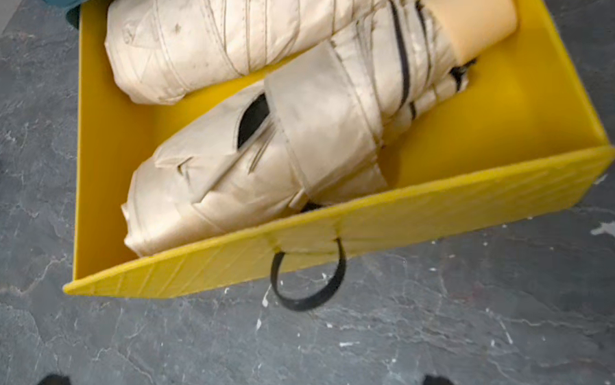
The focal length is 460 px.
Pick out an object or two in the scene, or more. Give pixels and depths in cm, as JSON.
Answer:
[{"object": "open yellow drawer", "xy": [399, 212], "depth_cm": 15.1}]

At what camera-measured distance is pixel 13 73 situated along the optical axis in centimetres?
45.9

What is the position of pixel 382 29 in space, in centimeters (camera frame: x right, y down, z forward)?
(2.7, -5.6, 16.8)

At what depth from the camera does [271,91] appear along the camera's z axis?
17.3 centimetres

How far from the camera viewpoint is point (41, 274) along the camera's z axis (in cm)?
36.4

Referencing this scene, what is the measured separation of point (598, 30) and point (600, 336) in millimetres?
147

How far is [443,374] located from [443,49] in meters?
0.157

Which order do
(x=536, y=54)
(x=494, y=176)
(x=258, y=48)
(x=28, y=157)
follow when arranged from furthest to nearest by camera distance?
(x=28, y=157) → (x=258, y=48) → (x=536, y=54) → (x=494, y=176)

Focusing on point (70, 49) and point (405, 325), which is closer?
point (405, 325)

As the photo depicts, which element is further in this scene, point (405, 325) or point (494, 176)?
point (405, 325)

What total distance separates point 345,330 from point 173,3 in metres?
0.186

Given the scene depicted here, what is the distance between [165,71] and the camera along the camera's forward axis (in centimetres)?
21.7

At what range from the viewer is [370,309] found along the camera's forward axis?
0.268m

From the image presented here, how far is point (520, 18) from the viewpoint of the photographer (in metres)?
0.163

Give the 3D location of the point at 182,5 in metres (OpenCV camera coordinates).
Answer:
(-0.060, -0.083, 0.204)

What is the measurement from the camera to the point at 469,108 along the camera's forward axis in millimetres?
200

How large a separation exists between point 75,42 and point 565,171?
17.76 inches

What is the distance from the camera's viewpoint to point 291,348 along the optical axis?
0.278 m
